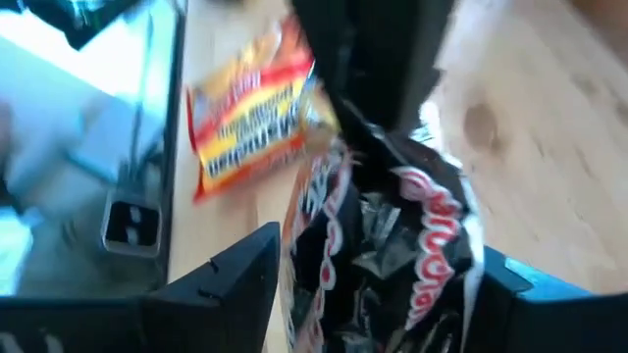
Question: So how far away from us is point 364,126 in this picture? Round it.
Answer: I'd say 7 centimetres.

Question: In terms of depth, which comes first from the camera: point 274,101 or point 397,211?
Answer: Point 397,211 is the nearer one.

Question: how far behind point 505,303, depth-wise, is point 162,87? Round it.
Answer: Roughly 32 centimetres.

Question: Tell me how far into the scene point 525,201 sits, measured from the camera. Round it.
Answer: Depth: 15 centimetres.

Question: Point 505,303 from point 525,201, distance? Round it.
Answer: That's roughly 11 centimetres.

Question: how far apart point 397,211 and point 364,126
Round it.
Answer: Close to 2 centimetres.

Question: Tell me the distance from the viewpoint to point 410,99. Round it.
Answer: 6 centimetres from the camera.

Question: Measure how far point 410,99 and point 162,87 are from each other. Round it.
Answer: Straight line: 38 centimetres.

